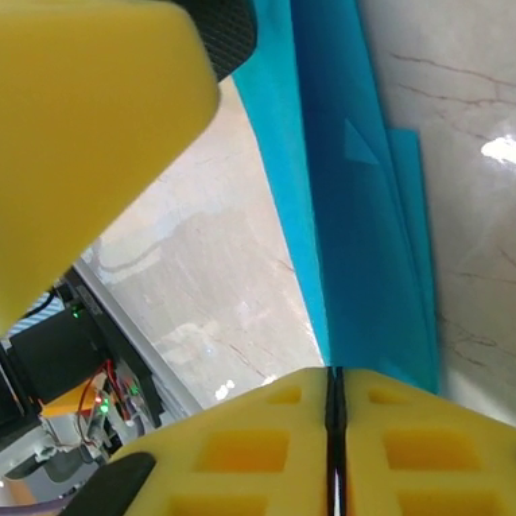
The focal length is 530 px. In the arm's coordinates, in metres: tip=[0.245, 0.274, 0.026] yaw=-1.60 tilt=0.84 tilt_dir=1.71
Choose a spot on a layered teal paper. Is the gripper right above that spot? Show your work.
Layered teal paper: pixel (344, 174)
Where the gripper would land: (387, 355)
Gap right in the image ≈ -0.013 m
Gap up in the image ≈ 0.034 m
Image right, in the arm's axes = (cos(yaw), sin(yaw)) = (cos(-1.60), sin(-1.60)) = (-0.029, -1.000)
Image up, in the arm's axes = (-sin(yaw), cos(yaw)) = (1.000, -0.029)
Move = gap right × image right + gap up × image up = -0.013 × (-0.029, -1.000) + 0.034 × (1.000, -0.029) = (0.034, 0.012) m
Goal = tip + move = (0.245, 0.274) + (0.034, 0.012) = (0.279, 0.286) m
Distance to move = √(0.034² + 0.012²) = 0.036 m
Lined up (within 0.02 m)? 0.036 ≥ 0.02, so no
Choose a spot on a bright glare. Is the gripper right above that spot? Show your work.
Bright glare: pixel (505, 150)
Where the gripper would land: (387, 355)
Gap right in the image ≈ 0.014 m
Gap up in the image ≈ 0.047 m
Image right, in the arm's axes = (cos(yaw), sin(yaw)) = (cos(-1.60), sin(-1.60)) = (-0.029, -1.000)
Image up, in the arm's axes = (-sin(yaw), cos(yaw)) = (1.000, -0.029)
Move = gap right × image right + gap up × image up = 0.014 × (-0.029, -1.000) + 0.047 × (1.000, -0.029) = (0.047, -0.015) m
Goal = tip + move = (0.245, 0.274) + (0.047, -0.015) = (0.292, 0.259) m
Distance to move = √(0.047² + (-0.015)²) = 0.049 m
Lined up (within 0.02 m)? 0.049 ≥ 0.02, so no
